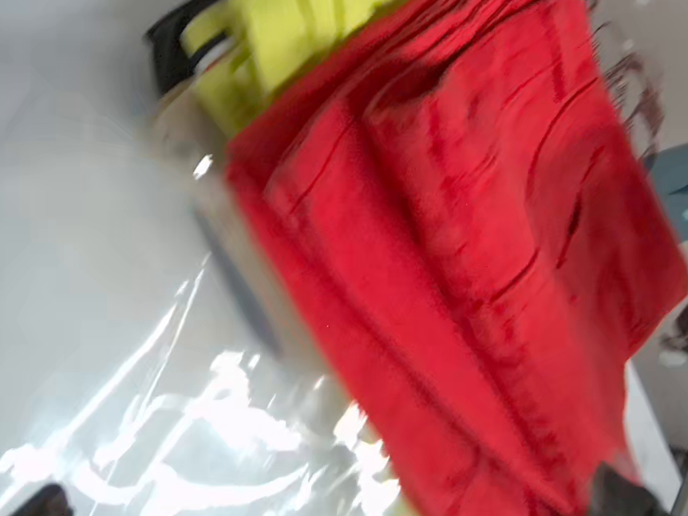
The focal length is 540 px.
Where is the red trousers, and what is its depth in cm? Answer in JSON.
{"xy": [451, 209], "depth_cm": 18.6}
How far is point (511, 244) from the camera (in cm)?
19.7
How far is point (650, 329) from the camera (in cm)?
33.7
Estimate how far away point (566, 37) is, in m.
0.274
